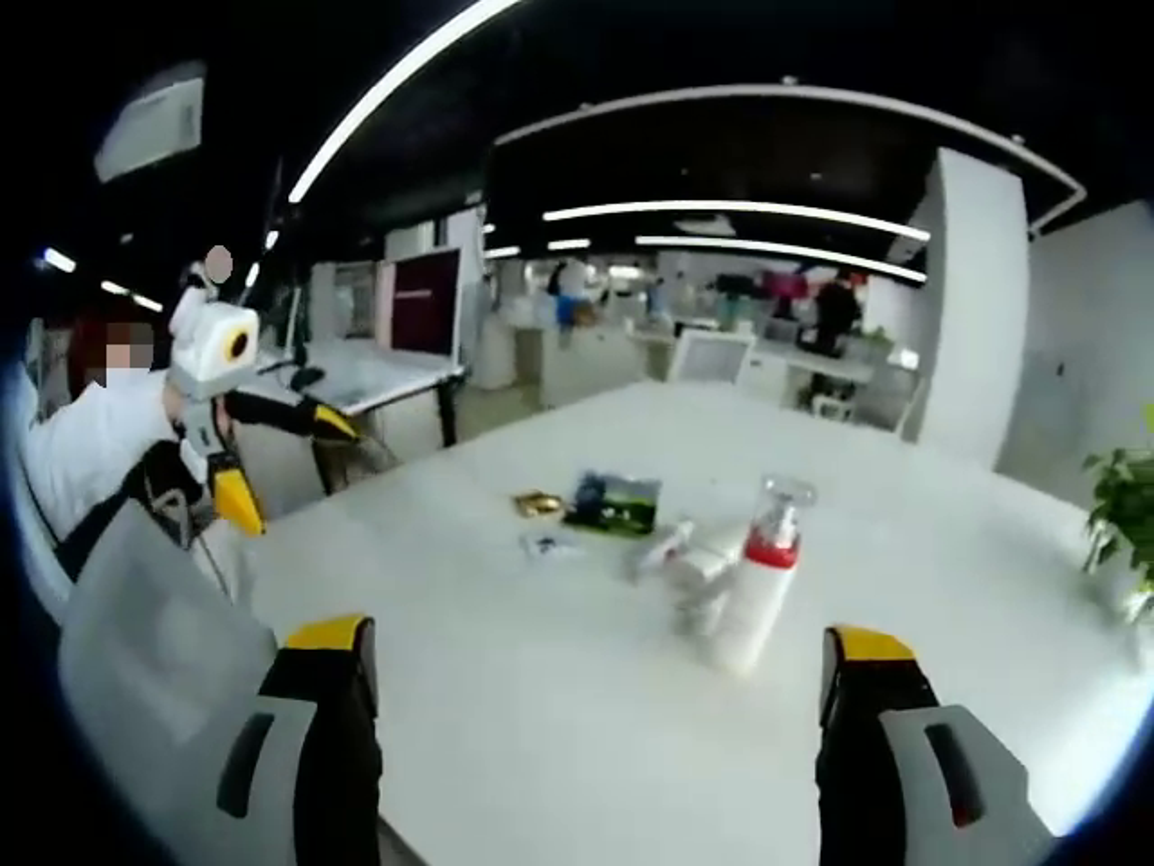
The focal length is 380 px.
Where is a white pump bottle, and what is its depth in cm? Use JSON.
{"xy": [756, 589], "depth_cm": 23.3}
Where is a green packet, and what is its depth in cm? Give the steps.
Location: (613, 502)
Edges: (573, 497), (657, 510)
Size in pixels = sqrt((657 - 573)^2 + (510 - 497)^2) = 85 px
True size: about 11.6 cm
Distance = focal length * true size / size in pixels = 380 * 11.6 / 85 = 51.9 cm
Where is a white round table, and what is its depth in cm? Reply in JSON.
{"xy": [541, 722], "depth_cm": 22.5}
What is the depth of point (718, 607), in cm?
31.7
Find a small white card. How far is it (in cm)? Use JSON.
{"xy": [547, 540], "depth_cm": 43.4}
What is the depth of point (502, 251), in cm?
466.8
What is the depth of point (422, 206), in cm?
50.5
